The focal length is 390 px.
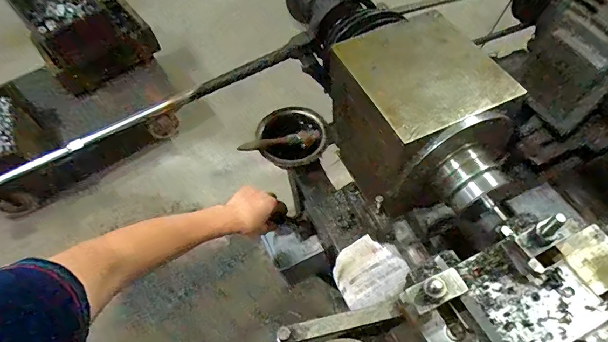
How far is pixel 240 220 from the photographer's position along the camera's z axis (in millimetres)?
611

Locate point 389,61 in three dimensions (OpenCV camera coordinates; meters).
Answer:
(0.101, -0.129, 0.463)

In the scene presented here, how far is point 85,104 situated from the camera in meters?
1.68

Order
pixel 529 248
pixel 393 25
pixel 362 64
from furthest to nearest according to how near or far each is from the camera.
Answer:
pixel 393 25 > pixel 362 64 > pixel 529 248

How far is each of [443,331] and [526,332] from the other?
7.9 centimetres

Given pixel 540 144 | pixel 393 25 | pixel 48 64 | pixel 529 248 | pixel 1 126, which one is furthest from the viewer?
pixel 48 64

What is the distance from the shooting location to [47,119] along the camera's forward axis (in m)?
1.48

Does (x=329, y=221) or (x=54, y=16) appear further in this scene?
(x=54, y=16)

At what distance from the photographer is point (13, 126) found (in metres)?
1.37

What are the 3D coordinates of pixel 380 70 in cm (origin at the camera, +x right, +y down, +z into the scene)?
(8.8, -11.6, 45.1)

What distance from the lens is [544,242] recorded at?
0.38 metres

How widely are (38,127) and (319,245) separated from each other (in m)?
1.23

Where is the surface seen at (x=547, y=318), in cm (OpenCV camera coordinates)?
(24.2, 14.7, 38.2)

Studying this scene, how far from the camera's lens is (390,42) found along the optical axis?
48.6 cm

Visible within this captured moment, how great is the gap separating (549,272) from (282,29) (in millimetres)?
545

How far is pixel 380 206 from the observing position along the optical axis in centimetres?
51.5

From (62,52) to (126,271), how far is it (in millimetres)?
1322

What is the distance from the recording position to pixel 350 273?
0.64 meters

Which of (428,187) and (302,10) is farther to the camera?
(302,10)

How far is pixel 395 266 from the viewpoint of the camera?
1.947 feet

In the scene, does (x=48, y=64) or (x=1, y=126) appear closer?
(x=1, y=126)

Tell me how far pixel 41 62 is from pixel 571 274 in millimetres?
1792

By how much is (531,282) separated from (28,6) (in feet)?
5.33
